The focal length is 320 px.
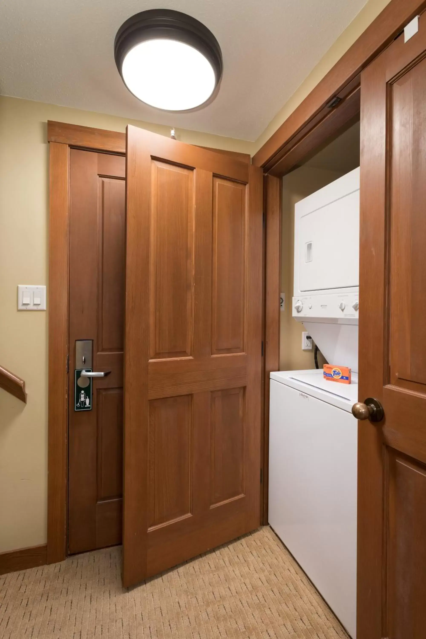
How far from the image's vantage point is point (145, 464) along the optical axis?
58.2 inches

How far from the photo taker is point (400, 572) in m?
0.96

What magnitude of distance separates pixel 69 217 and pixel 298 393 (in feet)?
4.80

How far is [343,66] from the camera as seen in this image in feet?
3.87

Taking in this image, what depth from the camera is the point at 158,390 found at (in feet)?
4.94

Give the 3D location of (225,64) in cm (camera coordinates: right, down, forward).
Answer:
(5, -107, 135)

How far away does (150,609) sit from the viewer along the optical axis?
4.42 ft

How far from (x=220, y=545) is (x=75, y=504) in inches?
31.5

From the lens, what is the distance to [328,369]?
1.66 meters

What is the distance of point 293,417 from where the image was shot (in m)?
1.62

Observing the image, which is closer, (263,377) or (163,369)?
(163,369)

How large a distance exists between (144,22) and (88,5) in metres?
0.19

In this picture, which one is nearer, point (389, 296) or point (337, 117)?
point (389, 296)

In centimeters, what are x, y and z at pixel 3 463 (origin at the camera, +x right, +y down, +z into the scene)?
(-103, 70, 158)

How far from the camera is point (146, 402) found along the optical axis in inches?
58.0

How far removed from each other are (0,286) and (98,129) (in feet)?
3.09

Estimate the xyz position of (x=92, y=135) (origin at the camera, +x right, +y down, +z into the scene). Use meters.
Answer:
(-0.62, -0.95, 1.66)

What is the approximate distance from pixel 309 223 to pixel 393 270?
726 millimetres

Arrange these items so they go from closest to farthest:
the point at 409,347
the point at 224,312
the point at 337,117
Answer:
1. the point at 409,347
2. the point at 337,117
3. the point at 224,312

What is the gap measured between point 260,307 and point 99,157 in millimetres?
1177

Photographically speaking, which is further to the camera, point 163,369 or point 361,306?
point 163,369

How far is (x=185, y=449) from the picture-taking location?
1.60 meters

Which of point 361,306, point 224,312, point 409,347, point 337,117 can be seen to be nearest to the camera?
point 409,347
